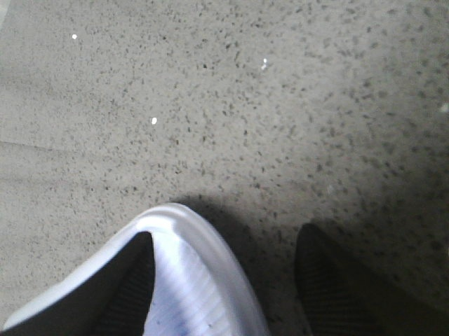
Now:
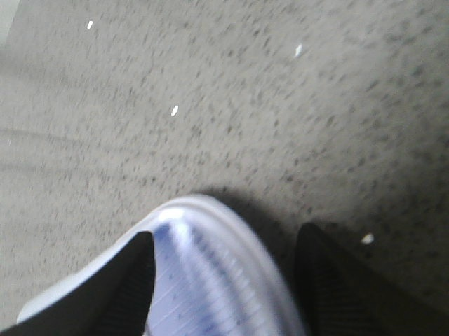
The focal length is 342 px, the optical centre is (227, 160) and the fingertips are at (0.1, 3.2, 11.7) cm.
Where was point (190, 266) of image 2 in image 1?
[167, 272]
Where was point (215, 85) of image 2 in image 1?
[190, 97]
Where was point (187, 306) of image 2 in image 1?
[165, 312]
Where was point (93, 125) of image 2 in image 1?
[77, 136]
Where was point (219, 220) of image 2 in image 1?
[193, 227]
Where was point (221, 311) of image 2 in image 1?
[195, 316]
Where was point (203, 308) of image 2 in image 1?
[179, 313]
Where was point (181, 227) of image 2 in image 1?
[159, 235]
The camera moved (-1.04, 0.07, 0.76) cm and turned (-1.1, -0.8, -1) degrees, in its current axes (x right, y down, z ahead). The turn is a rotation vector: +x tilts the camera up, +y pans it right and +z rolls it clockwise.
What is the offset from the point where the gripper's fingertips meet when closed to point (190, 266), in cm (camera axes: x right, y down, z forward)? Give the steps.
Match in image 1: (167, 272)
Lens distortion: small
Corrected for the turn = (167, 272) rotated by (1.1, 0.8, 1) degrees = (170, 264)
Parallax in x = 170 - 190 = -20 px
Pixels from centre = 170 - 227 = -57 px
Depth = (focal length · move right - pixels from centre · move ahead) / parallax = (342 · (-1.04) - (-57) · 0.76) / (-20) = (-355.68 - (-43.32)) / (-20) = -312.36 / (-20) = 15.6 cm
Right of the camera = (x - centre x) · depth / focal length = (190 - 227) · 15.6 / 342 = -1.7 cm
Down from the camera = (y - centre y) · depth / focal length = (266 - 160) · 15.6 / 342 = 4.8 cm
Offset = (right, down, depth) - fingertips = (-1.7, 4.8, 15.6) - (0.1, 3.2, 11.7) = (-1.8, 1.6, 3.9) cm
Would the fingertips close on that exact spot? no
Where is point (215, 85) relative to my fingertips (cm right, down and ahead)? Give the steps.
Match in image 1: (190, 97)
Lens distortion: small
Corrected for the turn = (190, 97) rotated by (1.1, 0.8, 1) degrees = (196, 90)
Parallax in x = 196 - 215 = -19 px
Pixels from centre = 196 - 227 = -31 px
Depth = (focal length · move right - pixels from centre · move ahead) / parallax = (342 · (-1.04) - (-31) · 0.76) / (-19) = (-355.68 - (-23.56)) / (-19) = -332.12 / (-19) = 17.5 cm
Right of the camera = (x - centre x) · depth / focal length = (215 - 227) · 17.5 / 342 = -0.6 cm
Down from the camera = (y - centre y) · depth / focal length = (85 - 160) · 17.5 / 342 = -3.8 cm
Offset = (right, down, depth) - fingertips = (-0.6, -3.8, 17.5) - (0.1, 3.2, 11.7) = (-0.7, -7.0, 5.8) cm
Would the fingertips close on that exact spot? no
